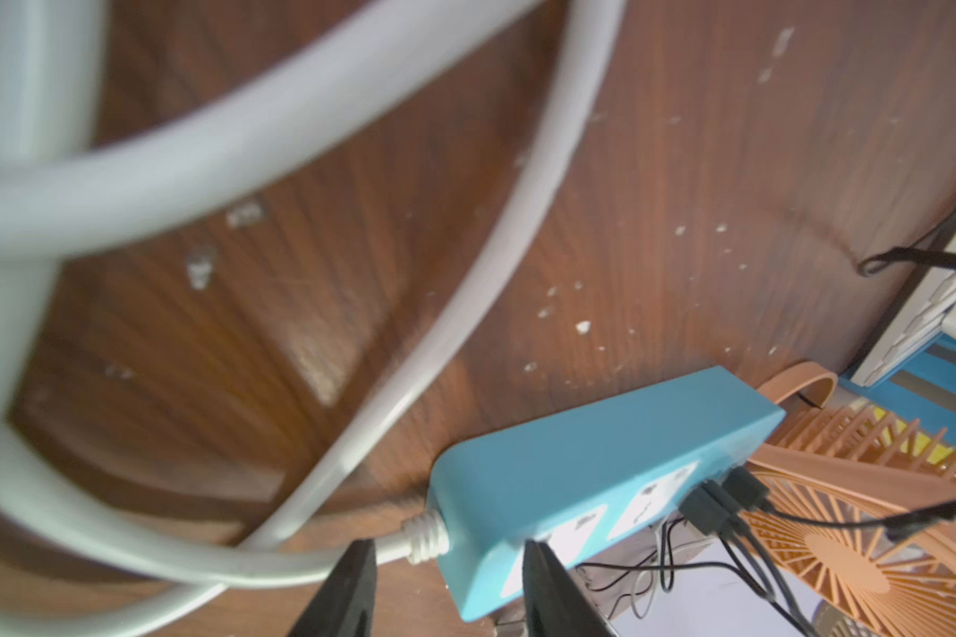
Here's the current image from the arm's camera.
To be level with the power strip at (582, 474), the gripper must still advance 0.7 in.
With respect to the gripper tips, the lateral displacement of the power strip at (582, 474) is 1.7 in right.
